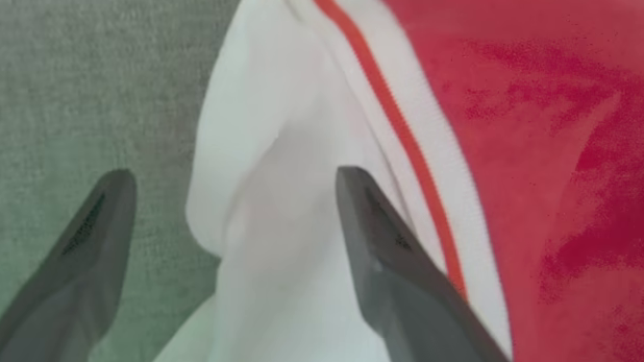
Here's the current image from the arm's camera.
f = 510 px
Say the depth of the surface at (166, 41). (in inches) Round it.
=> Maybe 5 inches.
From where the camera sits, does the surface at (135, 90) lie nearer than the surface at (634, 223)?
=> yes
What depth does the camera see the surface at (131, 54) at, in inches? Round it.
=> Estimated at 4 inches.
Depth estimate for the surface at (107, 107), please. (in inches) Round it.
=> Depth: 4 inches.
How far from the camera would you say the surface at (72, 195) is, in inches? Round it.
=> I'd say 4 inches.
